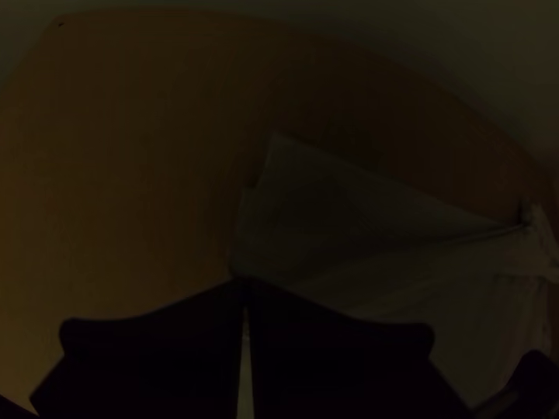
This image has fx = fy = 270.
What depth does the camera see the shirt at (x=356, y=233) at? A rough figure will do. Around 17 centimeters.
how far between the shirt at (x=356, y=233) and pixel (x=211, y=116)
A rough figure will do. I get 14 centimeters.
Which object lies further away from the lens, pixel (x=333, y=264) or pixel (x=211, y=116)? That would be pixel (x=211, y=116).
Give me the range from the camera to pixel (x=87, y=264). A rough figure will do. Somewhere near 13 centimeters.
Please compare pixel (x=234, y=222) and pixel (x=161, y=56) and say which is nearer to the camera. I'd say pixel (x=234, y=222).
